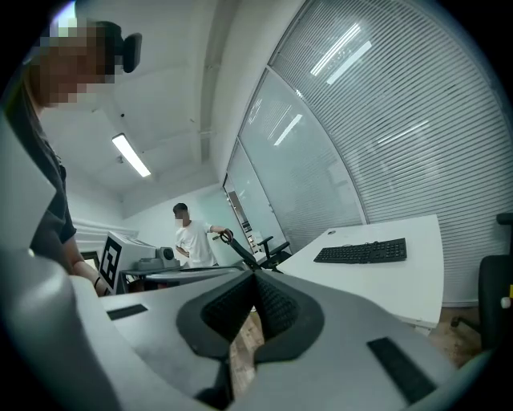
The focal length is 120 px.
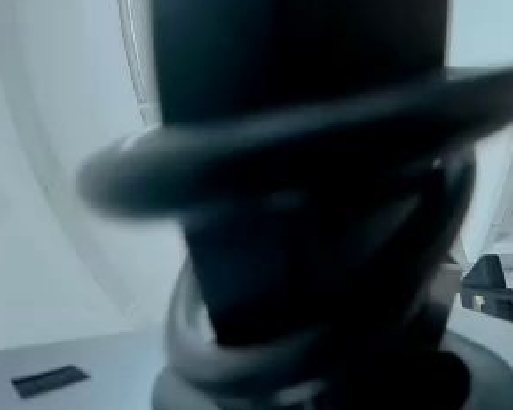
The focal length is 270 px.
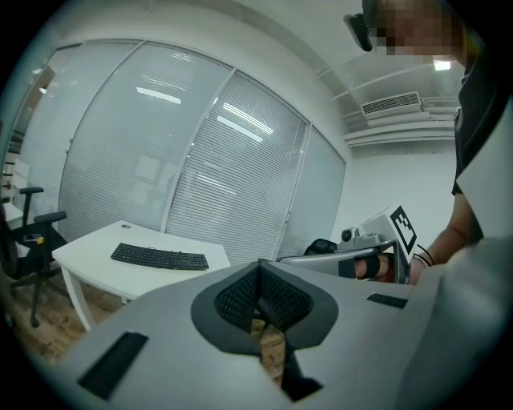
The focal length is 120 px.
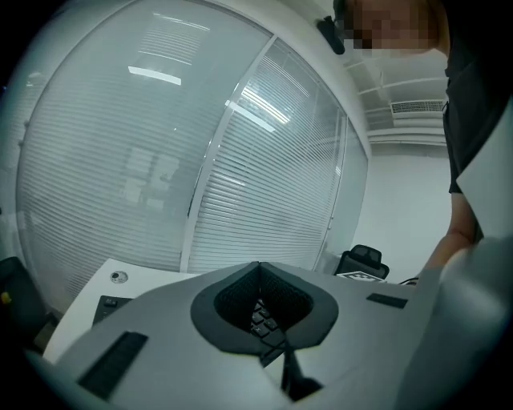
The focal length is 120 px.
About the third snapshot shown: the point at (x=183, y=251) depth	0.60 metres
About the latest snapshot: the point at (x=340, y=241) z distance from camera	1.22 metres
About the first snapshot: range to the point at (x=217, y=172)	3.16 metres
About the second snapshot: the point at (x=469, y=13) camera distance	0.50 metres
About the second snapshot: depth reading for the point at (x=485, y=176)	0.51 metres
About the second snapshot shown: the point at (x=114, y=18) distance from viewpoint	1.24 metres
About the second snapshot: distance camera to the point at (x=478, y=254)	0.59 metres
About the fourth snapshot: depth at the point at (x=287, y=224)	0.70 metres
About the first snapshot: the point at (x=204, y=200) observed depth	3.07 metres
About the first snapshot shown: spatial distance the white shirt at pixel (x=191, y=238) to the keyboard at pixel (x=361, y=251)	1.58 metres
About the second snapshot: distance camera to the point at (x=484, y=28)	0.42 metres
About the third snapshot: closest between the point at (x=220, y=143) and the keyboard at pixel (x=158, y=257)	The keyboard at pixel (x=158, y=257)
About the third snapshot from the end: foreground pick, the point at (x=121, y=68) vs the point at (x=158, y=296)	The point at (x=121, y=68)
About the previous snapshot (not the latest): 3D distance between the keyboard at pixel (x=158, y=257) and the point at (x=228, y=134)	0.93 metres
